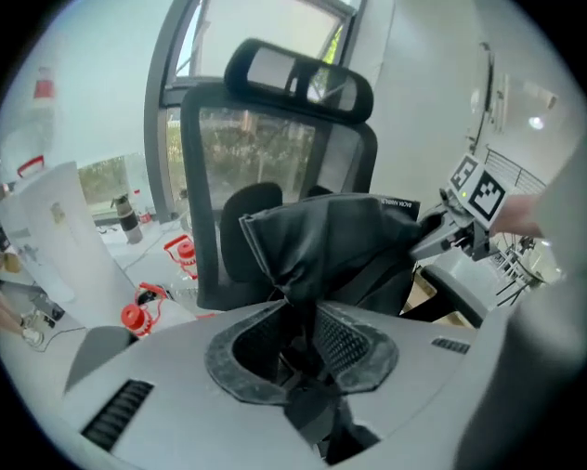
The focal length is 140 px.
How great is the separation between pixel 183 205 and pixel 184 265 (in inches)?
14.01

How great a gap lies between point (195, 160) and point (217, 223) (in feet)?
0.42

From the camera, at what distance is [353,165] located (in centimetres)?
34.6

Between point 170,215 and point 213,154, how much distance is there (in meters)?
0.69

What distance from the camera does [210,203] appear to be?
233 mm

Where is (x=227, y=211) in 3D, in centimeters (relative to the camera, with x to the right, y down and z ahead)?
(-12.2, -4.4, 24.2)

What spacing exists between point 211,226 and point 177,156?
70.1cm

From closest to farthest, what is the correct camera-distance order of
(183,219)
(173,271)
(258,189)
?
(258,189), (173,271), (183,219)

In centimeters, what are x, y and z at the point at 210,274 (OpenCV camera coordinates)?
(-17.6, 8.4, 26.6)

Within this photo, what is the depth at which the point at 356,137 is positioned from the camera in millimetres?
319

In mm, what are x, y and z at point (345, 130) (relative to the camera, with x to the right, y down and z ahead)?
(135, -275, 305)

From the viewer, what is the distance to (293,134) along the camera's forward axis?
0.27 metres

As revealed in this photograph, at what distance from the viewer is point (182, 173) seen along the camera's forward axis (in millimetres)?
624

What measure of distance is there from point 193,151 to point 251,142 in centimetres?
11.3

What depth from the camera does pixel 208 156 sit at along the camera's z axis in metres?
0.22

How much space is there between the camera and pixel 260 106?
0.726ft

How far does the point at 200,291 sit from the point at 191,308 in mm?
117

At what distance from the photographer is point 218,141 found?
0.724 ft

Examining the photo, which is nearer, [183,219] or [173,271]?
[173,271]

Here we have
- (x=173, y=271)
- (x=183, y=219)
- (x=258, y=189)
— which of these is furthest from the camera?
(x=183, y=219)

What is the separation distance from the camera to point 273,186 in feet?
0.87

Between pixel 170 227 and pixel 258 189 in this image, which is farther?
pixel 170 227
